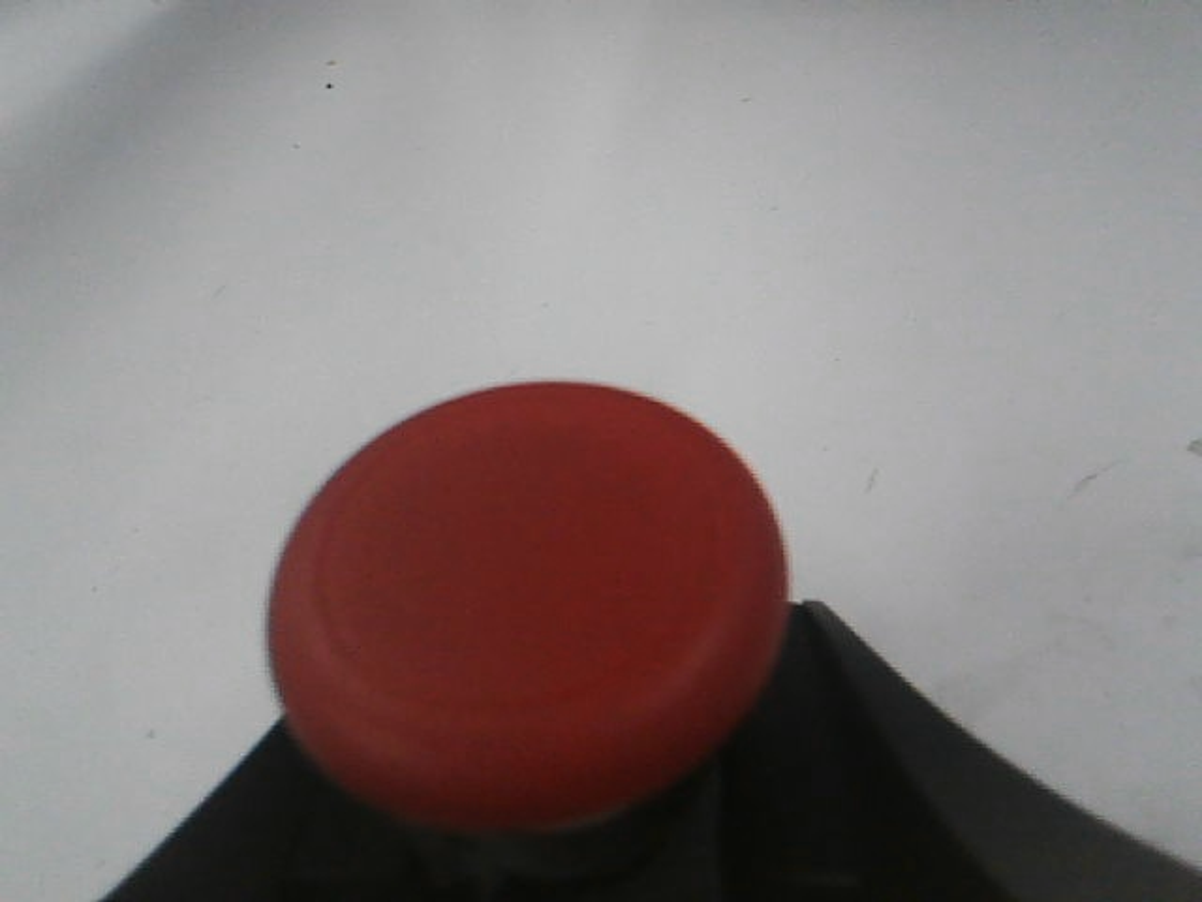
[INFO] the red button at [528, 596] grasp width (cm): 4
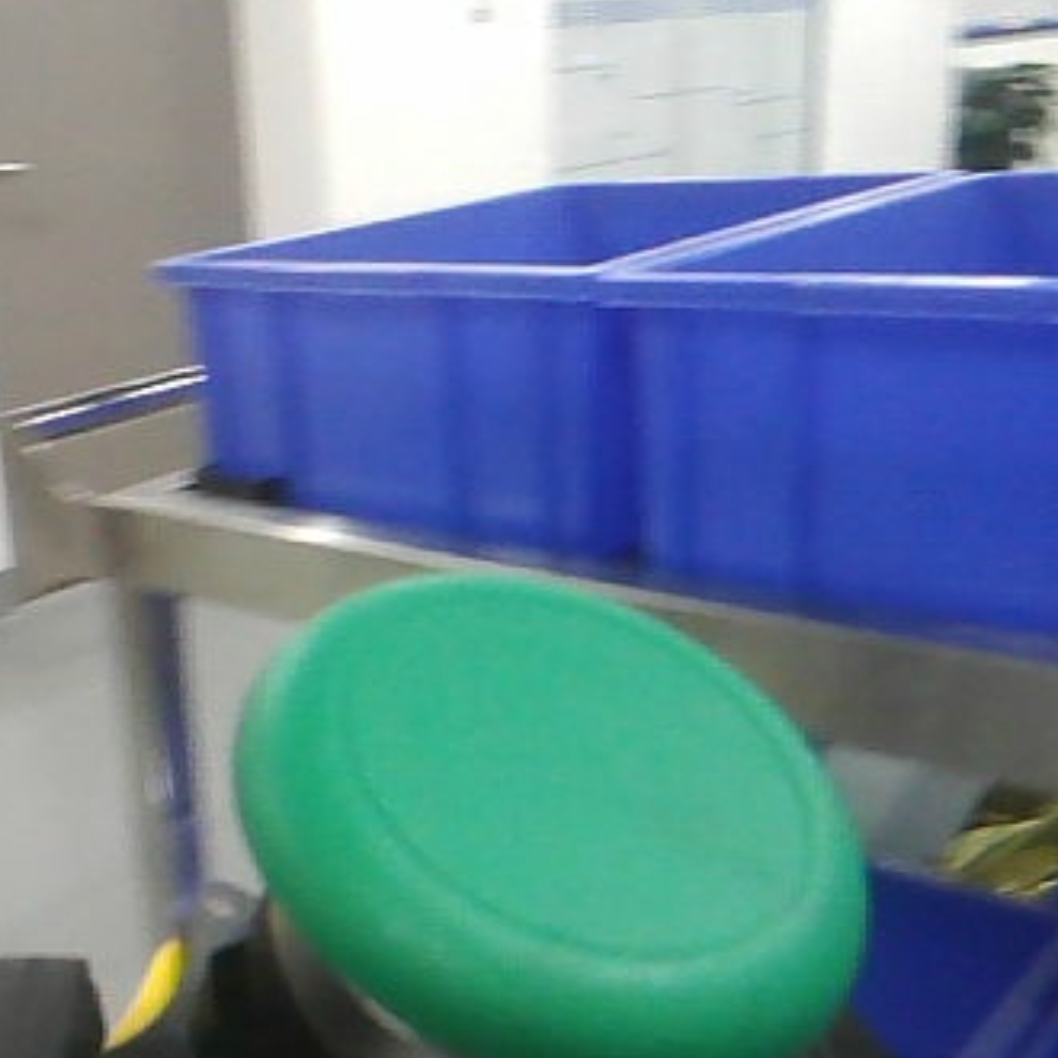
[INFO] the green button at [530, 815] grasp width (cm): 4
